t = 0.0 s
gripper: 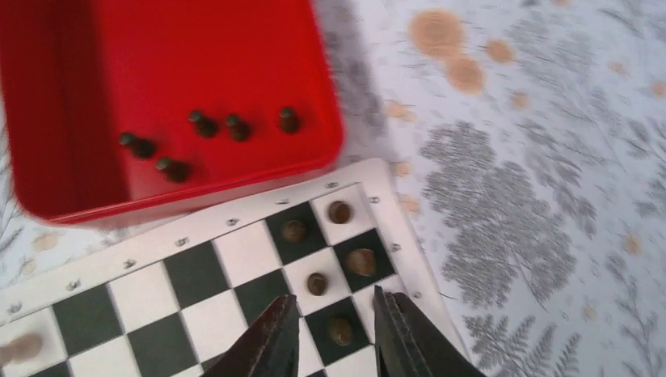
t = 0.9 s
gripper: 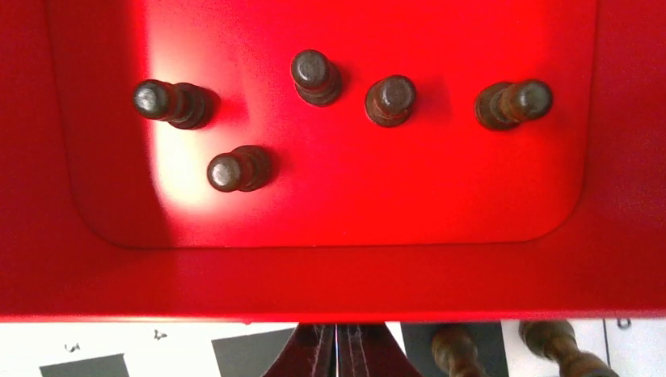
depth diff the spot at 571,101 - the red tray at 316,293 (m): 0.025
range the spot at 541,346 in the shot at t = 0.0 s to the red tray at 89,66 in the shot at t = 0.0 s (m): 0.392
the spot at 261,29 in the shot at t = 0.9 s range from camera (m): 0.116
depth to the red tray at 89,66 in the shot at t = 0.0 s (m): 0.256
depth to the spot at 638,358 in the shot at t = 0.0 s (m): 0.255
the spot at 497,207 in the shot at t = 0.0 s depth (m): 0.266
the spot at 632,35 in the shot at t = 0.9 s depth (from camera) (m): 0.098
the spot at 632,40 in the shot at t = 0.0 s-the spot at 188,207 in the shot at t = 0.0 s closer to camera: spot at 188,207 in the shot at t = 0.0 s
